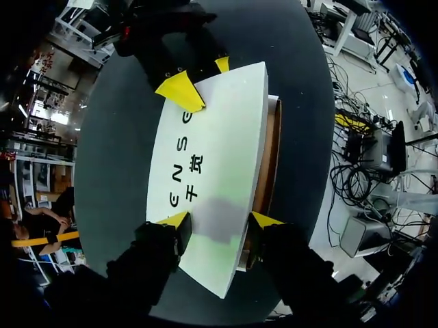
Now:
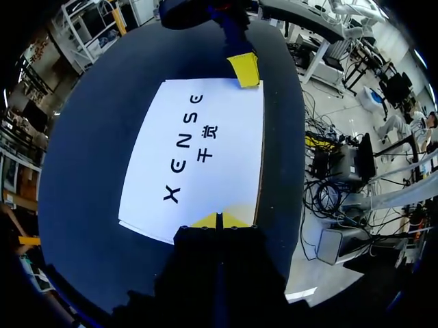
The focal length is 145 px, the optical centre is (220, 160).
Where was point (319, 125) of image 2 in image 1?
[353, 103]
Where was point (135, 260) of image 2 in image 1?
hidden
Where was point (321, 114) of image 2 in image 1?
[354, 90]
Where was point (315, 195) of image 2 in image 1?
[345, 180]
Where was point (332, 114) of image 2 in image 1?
[366, 91]
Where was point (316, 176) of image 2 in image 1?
[348, 160]
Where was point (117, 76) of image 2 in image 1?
[127, 82]
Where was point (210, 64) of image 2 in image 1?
hidden
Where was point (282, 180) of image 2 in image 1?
[297, 202]
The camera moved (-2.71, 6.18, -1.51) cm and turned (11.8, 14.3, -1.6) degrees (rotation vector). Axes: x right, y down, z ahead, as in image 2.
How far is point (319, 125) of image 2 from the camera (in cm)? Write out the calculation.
Same point in image 1: (353, 103)
Lens distortion: too large to triangulate
Estimated depth ≈ 105.3 cm
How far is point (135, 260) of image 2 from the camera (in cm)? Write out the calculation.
Same point in image 1: hidden, so can't triangulate
Estimated depth ≈ 14.1 cm
